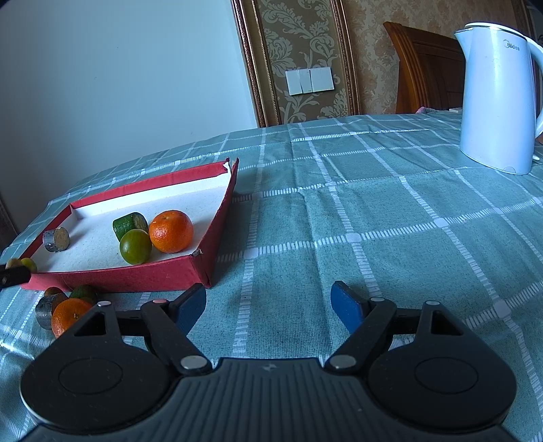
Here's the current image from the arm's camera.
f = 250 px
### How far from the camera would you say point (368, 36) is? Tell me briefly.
Looking through the camera, point (368, 36) is about 77.5 cm away.

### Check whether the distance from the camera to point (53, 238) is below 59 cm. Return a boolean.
True

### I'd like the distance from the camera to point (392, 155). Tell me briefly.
Point (392, 155) lies at roughly 34.4 cm from the camera.

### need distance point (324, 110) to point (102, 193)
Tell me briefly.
The 3D distance between point (324, 110) and point (102, 193) comes to 78.1 cm.

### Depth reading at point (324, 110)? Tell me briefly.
The camera sees point (324, 110) at a depth of 84.8 cm.

